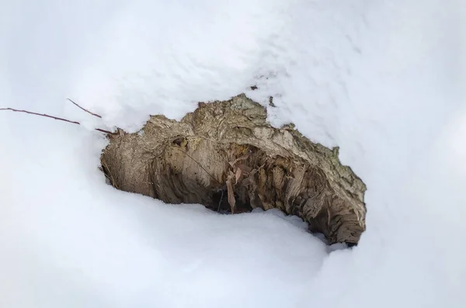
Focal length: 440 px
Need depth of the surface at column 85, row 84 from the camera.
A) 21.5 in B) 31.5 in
A
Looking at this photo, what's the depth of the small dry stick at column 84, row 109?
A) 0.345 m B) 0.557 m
B
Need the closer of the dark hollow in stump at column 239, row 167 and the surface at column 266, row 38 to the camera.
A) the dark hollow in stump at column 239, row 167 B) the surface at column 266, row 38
B
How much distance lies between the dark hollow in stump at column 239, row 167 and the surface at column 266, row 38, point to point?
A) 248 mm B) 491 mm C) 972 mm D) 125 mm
A
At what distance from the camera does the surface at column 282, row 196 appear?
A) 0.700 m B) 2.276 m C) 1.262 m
A
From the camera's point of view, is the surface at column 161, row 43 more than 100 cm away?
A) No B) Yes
A
